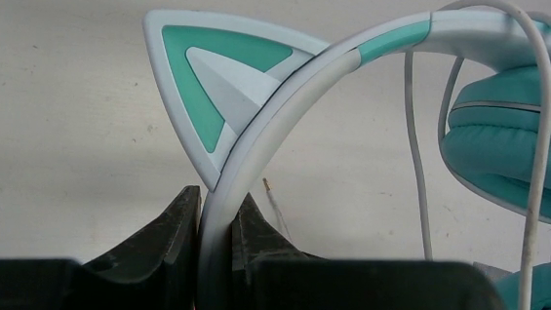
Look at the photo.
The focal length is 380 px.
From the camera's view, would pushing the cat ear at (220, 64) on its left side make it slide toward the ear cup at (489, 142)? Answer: Yes.
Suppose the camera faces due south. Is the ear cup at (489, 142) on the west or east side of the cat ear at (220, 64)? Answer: West.
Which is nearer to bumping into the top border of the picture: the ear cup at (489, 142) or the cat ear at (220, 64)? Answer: The cat ear.
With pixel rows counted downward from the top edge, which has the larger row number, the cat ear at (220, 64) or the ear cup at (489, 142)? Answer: The ear cup.
